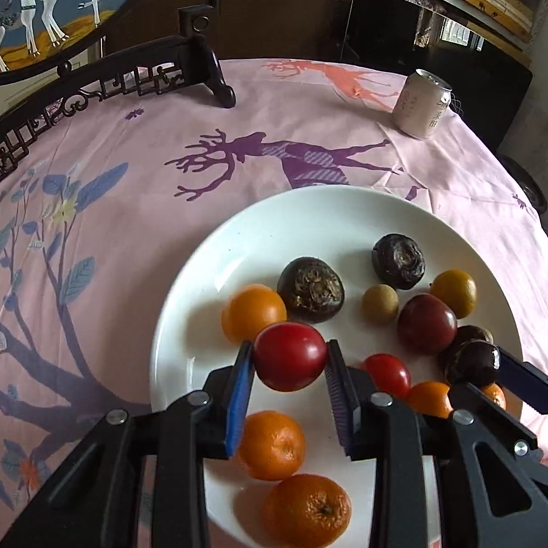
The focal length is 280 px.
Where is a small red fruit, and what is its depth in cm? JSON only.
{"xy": [289, 351], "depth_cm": 10.5}
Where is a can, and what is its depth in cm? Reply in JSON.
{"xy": [424, 99], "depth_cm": 26.3}
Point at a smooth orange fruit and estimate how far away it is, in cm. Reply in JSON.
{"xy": [271, 448], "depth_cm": 11.0}
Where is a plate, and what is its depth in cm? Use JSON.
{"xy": [334, 225], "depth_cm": 19.9}
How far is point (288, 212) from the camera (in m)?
0.186
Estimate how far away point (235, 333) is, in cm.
13.9
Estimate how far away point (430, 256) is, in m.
0.201
